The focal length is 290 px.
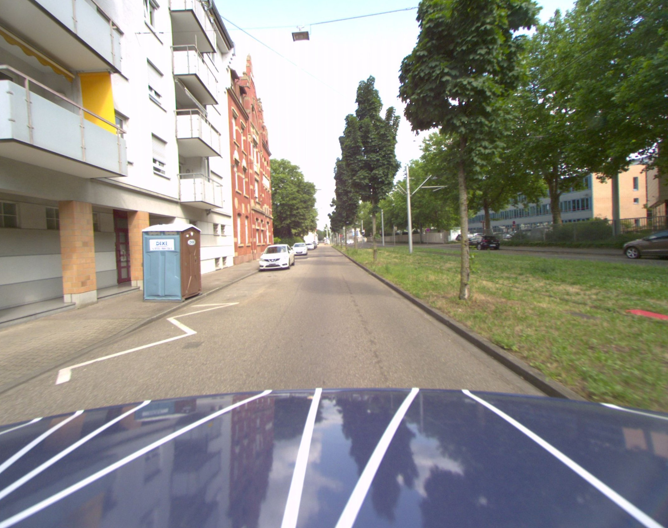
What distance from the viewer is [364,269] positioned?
15232 millimetres

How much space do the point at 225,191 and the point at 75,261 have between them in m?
12.3

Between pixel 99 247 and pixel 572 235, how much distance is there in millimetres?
31671

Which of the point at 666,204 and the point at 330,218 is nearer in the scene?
the point at 666,204

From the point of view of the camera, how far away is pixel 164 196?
1108 cm

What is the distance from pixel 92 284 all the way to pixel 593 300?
12479 mm

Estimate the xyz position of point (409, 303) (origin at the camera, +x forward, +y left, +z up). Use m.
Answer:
(7.30, -1.84, -0.97)

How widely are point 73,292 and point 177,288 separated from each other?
8.08 ft

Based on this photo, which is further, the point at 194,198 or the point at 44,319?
the point at 194,198

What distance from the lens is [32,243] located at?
716cm

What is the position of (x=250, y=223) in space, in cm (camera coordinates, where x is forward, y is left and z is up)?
(2437, 736, 358)

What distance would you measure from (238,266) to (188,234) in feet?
40.4

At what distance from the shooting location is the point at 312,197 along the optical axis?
50.6 m

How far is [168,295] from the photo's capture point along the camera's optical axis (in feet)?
25.4

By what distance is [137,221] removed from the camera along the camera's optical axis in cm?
949

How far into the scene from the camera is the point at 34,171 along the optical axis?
587 centimetres

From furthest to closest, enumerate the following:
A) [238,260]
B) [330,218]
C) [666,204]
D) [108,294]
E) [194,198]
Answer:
[330,218] > [666,204] > [238,260] > [194,198] > [108,294]

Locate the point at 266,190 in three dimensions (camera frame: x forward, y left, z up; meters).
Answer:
(32.94, 8.02, 8.70)

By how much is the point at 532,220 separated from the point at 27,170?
70.2 meters

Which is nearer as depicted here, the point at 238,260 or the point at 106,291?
the point at 106,291

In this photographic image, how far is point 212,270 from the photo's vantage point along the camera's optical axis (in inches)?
627

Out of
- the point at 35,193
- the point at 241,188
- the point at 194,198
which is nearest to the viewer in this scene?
the point at 35,193

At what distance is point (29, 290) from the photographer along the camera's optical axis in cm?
712
